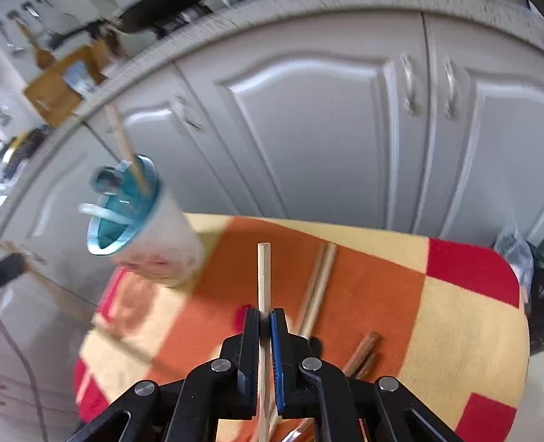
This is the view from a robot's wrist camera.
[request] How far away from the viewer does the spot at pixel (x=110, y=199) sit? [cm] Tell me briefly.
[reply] Roughly 28.0 cm.
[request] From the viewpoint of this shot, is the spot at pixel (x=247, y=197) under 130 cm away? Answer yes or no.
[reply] yes
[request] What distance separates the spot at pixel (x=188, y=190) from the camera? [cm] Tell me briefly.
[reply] Its depth is about 77.3 cm.
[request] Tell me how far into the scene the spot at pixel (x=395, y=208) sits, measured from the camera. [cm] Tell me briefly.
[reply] I'd estimate 54.6 cm.
